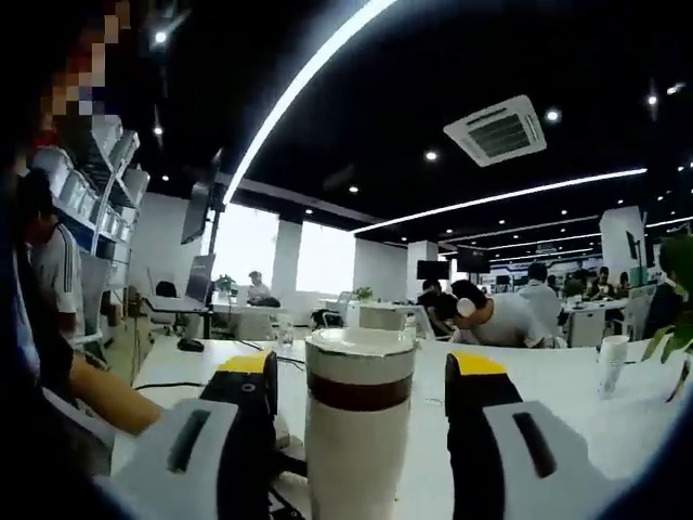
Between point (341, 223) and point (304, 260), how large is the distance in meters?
1.25

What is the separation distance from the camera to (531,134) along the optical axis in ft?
5.45

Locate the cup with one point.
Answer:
(357,455)

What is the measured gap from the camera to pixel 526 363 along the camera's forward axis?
0.54 metres

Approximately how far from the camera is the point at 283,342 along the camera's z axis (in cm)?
81.4

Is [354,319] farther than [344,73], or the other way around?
[354,319]

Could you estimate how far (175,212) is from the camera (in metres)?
3.36

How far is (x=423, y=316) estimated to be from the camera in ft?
7.66

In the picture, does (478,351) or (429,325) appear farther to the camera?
(429,325)

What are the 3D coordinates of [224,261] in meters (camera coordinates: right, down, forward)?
(-2.573, 0.170, 3.886)

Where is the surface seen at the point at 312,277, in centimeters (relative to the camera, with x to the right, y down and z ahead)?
(-99.5, 55.0, 494.0)

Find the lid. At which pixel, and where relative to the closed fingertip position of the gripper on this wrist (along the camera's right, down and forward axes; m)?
(360,347), offset (-0.010, -0.012, -0.028)

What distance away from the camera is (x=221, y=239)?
12.833 ft

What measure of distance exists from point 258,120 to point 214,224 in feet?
6.83

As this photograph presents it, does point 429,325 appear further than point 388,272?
No

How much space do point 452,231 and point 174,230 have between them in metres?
6.21

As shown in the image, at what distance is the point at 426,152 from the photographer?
9.364ft

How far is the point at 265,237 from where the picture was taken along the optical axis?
4502 millimetres

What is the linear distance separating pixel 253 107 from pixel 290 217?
298.9 cm
